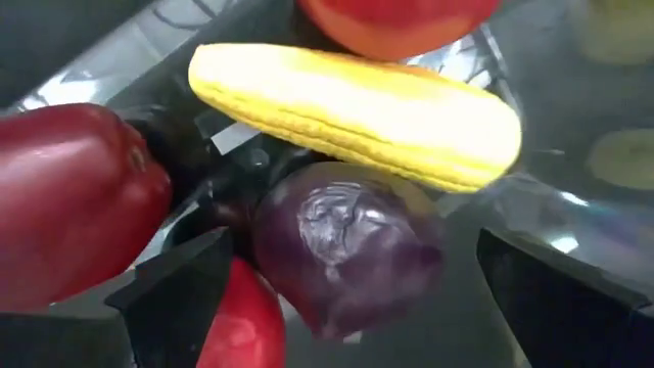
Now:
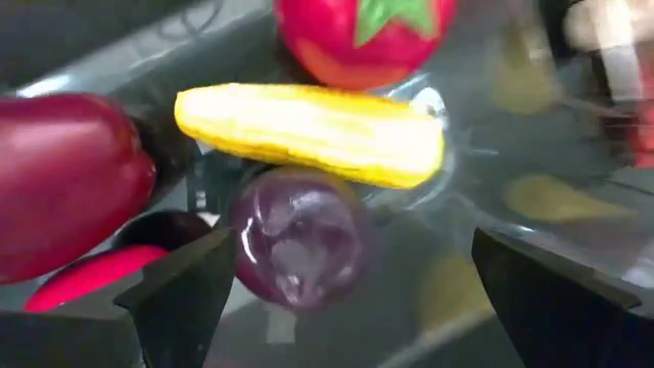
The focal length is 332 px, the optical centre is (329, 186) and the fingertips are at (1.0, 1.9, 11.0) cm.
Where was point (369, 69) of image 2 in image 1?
[416, 26]
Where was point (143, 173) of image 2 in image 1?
[153, 188]
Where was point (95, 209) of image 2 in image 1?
[102, 238]
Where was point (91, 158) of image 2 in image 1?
[86, 182]
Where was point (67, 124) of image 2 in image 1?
[57, 144]
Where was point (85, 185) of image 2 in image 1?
[84, 215]
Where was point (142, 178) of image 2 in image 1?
[152, 195]
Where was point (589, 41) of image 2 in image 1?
out of view
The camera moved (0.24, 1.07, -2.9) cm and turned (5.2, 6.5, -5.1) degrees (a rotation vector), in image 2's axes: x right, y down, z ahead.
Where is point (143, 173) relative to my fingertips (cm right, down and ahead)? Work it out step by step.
Same point in image 1: (153, 188)
Lens distortion: small
Without the rotation = (153, 188) rotated by (-5.2, -6.5, 5.1) degrees = (100, 201)
Shift in x = 100 - 143 = -43 px
Pixels from centre = 100 - 329 = -229 px
Depth = (focal length × move right - pixels from centre × move ahead) / shift = (332 × 0.24 - (-229) × (-2.9)) / (-43) = (79.68 - 664.1) / (-43) = -584.42 / (-43) = 13.6 cm
Right of the camera = (x - centre x) × depth / focal length = (143 - 329) × 13.6 / 332 = -7.6 cm
Down from the camera = (y - centre y) × depth / focal length = (173 - 186) × 13.6 / 332 = -0.5 cm
Offset = (right, down, depth) - fingertips = (-7.6, -0.5, 13.6) - (1.0, 1.9, 11.0) = (-8.6, -2.4, 2.6) cm
Between the fingers? no
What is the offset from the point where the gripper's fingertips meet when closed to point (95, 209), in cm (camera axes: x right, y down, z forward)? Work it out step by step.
Same point in image 1: (102, 238)
Lens distortion: small
Without the rotation = (102, 238) rotated by (-5.2, -6.5, 5.1) degrees = (31, 251)
Shift in x = 31 - 95 = -64 px
Pixels from centre = 31 - 329 = -298 px
Depth = (focal length × move right - pixels from centre × move ahead) / shift = (332 × 0.24 - (-298) × (-2.9)) / (-64) = (79.68 - 864.2) / (-64) = -784.52 / (-64) = 12.3 cm
Right of the camera = (x - centre x) × depth / focal length = (95 - 329) × 12.3 / 332 = -8.7 cm
Down from the camera = (y - centre y) × depth / focal length = (209 - 186) × 12.3 / 332 = 0.9 cm
Offset = (right, down, depth) - fingertips = (-8.7, 0.9, 12.3) - (1.0, 1.9, 11.0) = (-9.7, -1.0, 1.3) cm
Between the fingers? no
